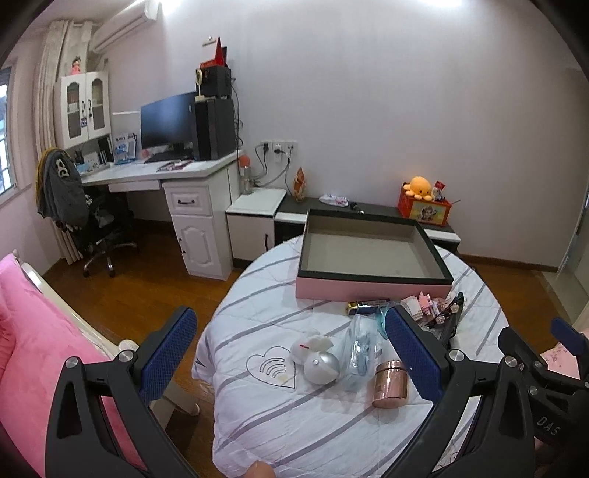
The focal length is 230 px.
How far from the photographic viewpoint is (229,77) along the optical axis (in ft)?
3.637

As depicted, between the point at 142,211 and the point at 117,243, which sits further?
the point at 142,211

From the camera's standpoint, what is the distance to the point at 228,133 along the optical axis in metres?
1.268

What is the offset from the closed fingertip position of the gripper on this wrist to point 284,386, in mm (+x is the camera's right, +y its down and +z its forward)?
(-6, 145, 111)

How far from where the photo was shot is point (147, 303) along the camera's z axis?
1.218m

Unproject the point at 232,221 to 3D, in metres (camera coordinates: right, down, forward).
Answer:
(-0.342, -0.128, 1.352)

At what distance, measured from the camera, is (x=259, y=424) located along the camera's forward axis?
0.647 feet

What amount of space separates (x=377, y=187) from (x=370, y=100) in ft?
1.977

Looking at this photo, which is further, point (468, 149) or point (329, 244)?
point (468, 149)

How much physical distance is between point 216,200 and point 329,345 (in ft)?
3.608

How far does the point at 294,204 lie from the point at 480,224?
156.8 cm

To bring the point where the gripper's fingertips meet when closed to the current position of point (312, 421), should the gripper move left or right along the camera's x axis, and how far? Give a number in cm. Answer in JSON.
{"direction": "right", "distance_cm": 2.8}

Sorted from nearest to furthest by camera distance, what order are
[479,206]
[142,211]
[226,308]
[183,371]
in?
[226,308], [183,371], [479,206], [142,211]

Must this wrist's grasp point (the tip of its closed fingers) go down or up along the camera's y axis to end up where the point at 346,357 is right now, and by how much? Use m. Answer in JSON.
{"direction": "down", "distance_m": 0.110}

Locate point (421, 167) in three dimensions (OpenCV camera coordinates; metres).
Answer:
(0.913, -0.514, 1.307)

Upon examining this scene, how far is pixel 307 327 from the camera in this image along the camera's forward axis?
0.325 meters

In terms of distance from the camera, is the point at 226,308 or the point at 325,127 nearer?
the point at 226,308

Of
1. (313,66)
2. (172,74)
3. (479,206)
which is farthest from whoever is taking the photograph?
(479,206)

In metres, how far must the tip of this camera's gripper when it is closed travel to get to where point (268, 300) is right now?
0.249

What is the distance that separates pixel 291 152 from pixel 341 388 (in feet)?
4.733

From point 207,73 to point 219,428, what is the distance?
58.28 inches

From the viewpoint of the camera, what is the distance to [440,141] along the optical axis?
1.172 metres

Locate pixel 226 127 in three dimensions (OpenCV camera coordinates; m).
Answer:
(-0.383, -0.705, 1.229)

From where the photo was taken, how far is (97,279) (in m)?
1.331

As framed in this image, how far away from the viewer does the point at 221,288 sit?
1.385 meters

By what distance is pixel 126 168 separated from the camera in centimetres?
135.9

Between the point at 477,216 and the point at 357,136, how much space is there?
1.194 meters
